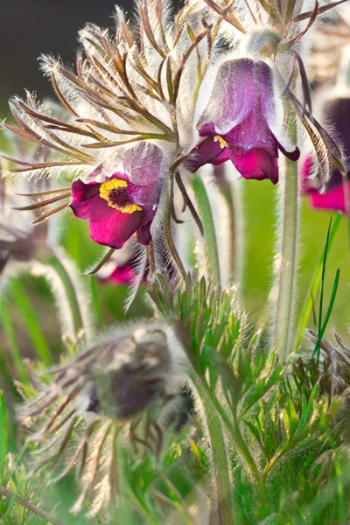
Seen from the camera, the dew-lit stem at 288,257 lies at a depth of 11.8 inches.
The green grass blade at 316,283 is at a depth of 12.6 inches.
From the viewpoint of this photo, the flower bell shape at 242,122 is 10.7 inches away.
The distance from the camera to point 100,171 is 10.9 inches.
